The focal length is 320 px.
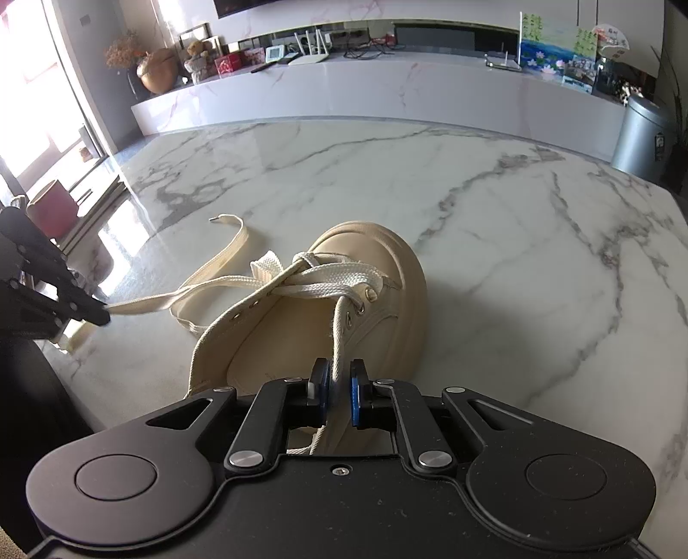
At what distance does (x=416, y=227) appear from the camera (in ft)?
1.016

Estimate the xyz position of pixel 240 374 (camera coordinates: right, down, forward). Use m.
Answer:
(-0.053, 0.045, 0.160)

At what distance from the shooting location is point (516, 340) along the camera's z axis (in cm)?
22.0

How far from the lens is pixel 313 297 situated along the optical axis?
16.0 centimetres

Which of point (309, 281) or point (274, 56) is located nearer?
point (309, 281)

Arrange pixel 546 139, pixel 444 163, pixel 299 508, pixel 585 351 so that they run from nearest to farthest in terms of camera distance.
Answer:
pixel 299 508, pixel 585 351, pixel 444 163, pixel 546 139

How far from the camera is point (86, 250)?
1.329ft

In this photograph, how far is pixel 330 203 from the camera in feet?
1.161

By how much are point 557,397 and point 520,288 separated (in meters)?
0.100

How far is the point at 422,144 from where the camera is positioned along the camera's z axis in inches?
16.32

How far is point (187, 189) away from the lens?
0.441m

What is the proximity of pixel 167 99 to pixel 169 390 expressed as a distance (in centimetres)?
226.4

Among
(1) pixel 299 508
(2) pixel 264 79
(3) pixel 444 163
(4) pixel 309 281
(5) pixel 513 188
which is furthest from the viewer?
(2) pixel 264 79

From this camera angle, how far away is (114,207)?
47.2 cm

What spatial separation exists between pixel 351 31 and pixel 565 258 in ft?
5.352

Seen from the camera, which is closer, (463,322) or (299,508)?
(299,508)

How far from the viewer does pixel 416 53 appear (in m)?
1.196

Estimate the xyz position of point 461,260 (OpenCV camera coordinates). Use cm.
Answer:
(10.8, -2.6, 27.6)

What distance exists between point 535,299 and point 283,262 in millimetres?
233

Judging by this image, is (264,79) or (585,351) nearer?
(585,351)

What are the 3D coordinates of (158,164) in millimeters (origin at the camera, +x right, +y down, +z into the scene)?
(-375, -255, 544)

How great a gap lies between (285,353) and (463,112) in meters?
1.429

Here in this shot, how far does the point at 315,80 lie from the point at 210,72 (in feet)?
2.823
